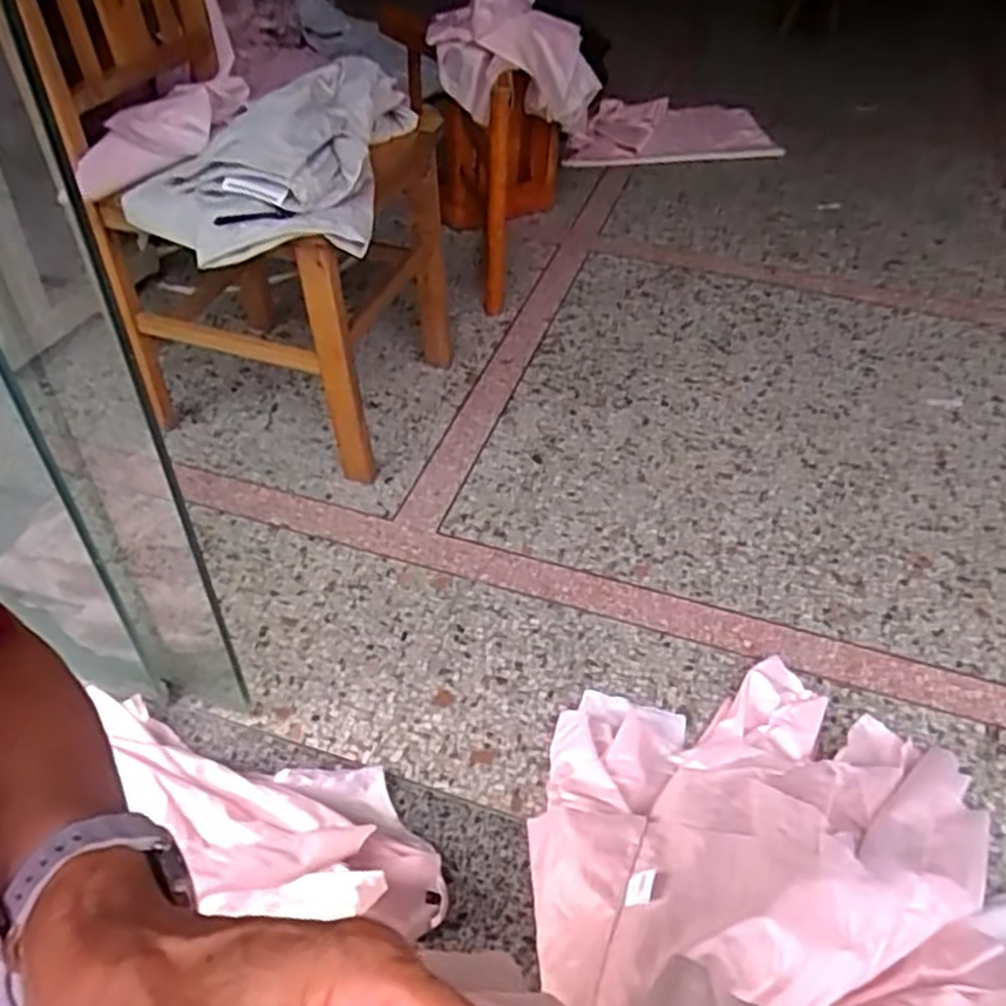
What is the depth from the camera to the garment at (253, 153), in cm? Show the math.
Opposite edges: (139, 231), (374, 61)
Actual size across the line of sight ≈ 37.0 cm
Size in the image = sqrt((374 - 139)^2 + (231 - 61)^2) = 290 px
Focal length ≈ 820 px
Depth = focal length * actual size / size in the image = 820 * 37.0 / 290 = 104.6 cm
